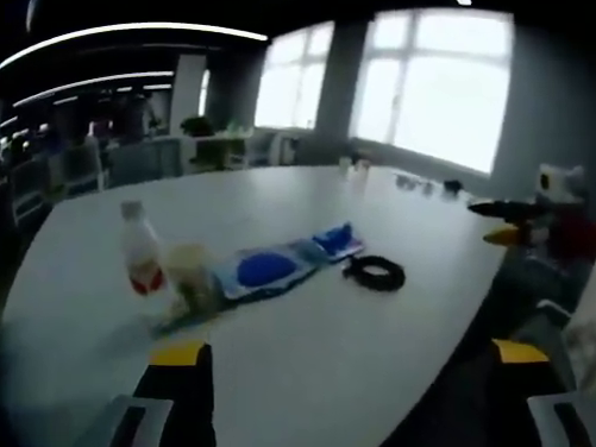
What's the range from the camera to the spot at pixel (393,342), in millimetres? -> That's 312 mm.
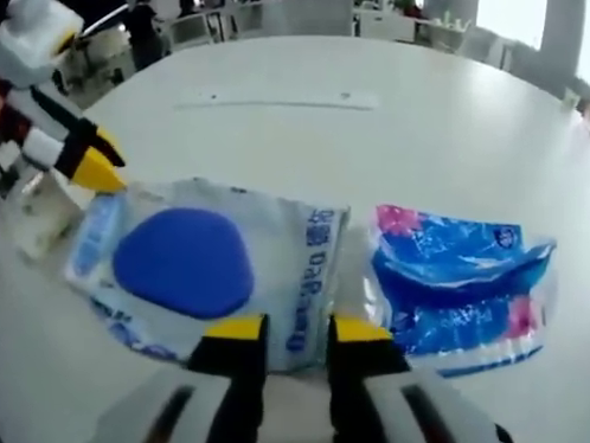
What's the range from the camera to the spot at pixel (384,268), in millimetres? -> That's 114 mm.
